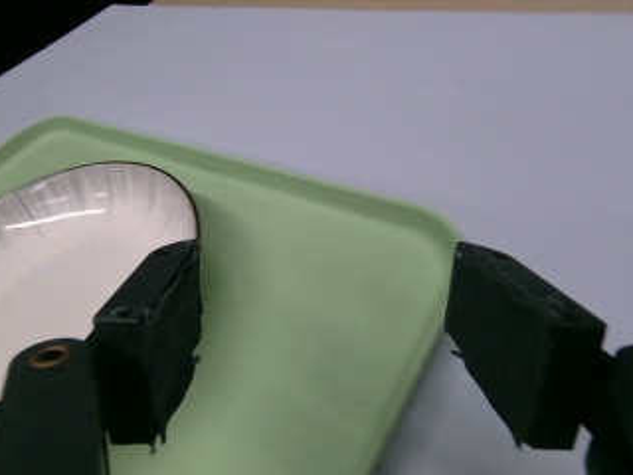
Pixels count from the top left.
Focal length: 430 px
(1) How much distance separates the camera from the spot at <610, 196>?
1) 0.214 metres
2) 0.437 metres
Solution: 1
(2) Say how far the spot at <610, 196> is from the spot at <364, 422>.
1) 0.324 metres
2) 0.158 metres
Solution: 2
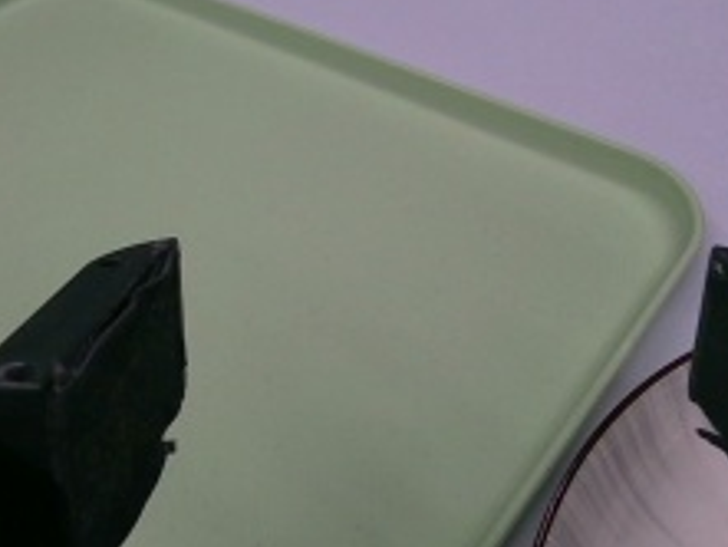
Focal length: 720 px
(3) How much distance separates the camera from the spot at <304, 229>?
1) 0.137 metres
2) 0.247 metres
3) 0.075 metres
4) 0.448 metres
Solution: 2
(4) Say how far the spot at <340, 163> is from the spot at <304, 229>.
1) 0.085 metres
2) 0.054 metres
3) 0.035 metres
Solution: 3
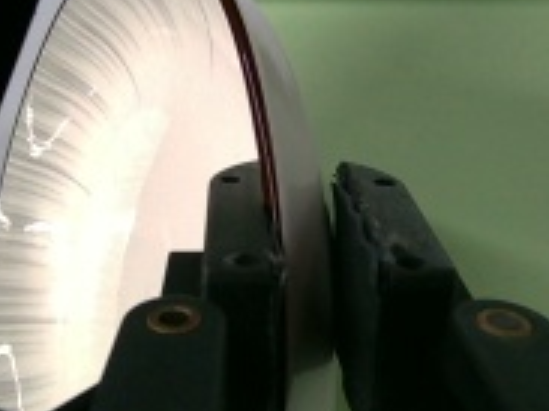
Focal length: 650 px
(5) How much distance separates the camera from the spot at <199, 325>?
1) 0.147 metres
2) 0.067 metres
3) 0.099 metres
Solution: 2
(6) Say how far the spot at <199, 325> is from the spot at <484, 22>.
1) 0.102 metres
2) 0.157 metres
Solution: 2
